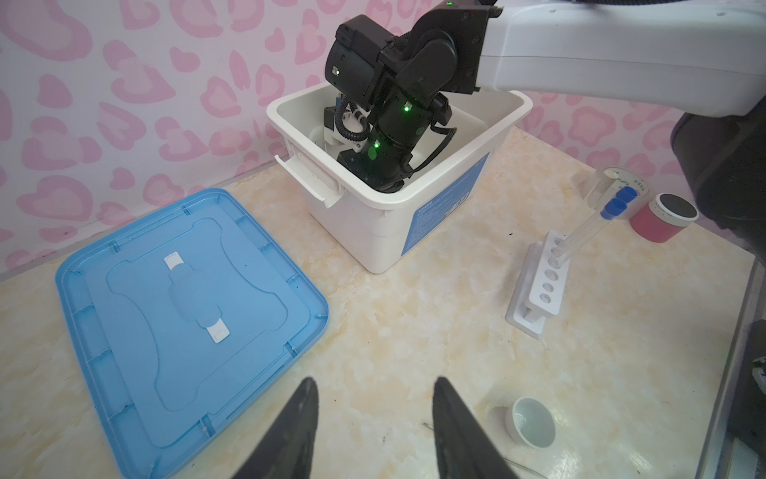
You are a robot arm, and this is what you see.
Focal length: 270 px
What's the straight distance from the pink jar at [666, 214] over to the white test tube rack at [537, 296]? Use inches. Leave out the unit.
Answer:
12.4
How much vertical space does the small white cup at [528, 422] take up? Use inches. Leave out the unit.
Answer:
1.2
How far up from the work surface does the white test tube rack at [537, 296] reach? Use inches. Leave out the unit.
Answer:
2.0
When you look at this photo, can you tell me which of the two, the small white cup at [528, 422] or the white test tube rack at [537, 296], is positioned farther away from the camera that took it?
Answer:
white test tube rack
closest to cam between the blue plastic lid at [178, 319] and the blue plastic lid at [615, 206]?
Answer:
blue plastic lid at [615, 206]
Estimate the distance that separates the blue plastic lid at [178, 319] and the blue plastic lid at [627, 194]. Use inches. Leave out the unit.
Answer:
21.7
